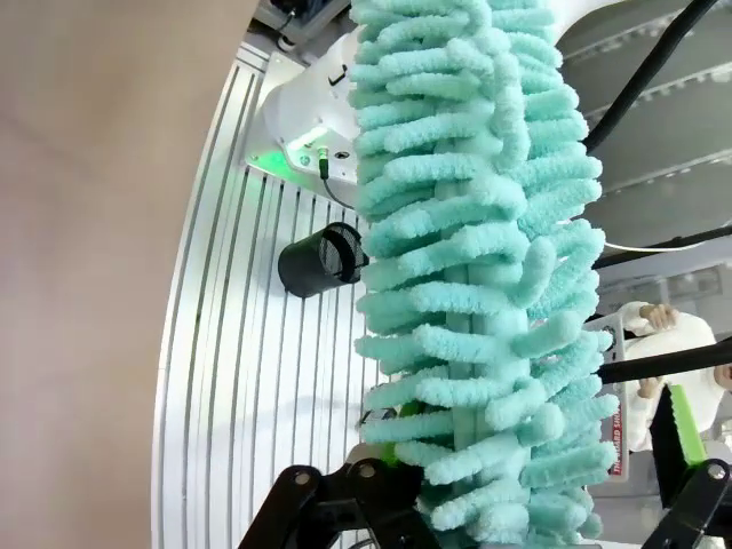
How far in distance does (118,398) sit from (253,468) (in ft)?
0.755

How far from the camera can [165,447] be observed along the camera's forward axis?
0.334 m

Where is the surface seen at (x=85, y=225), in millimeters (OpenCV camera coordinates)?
(-178, -43, 209)

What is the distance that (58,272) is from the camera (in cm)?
19.4

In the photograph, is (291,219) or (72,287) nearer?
(72,287)

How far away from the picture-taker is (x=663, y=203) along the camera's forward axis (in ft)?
6.830

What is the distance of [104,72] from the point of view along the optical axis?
215 millimetres

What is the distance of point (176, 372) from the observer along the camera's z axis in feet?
1.188

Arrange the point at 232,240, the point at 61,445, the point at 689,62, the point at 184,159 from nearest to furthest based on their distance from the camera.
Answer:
the point at 61,445 < the point at 184,159 < the point at 232,240 < the point at 689,62

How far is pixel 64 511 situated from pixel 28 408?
0.205 feet

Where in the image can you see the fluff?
[479,285]

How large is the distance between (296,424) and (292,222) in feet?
0.828

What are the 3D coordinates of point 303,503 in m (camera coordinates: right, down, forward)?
(-0.017, 0.050, 0.090)

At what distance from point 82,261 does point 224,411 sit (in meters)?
0.233

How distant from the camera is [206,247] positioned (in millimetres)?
420

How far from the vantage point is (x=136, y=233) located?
0.778 feet

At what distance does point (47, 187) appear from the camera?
0.189 meters

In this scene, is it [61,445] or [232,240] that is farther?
[232,240]
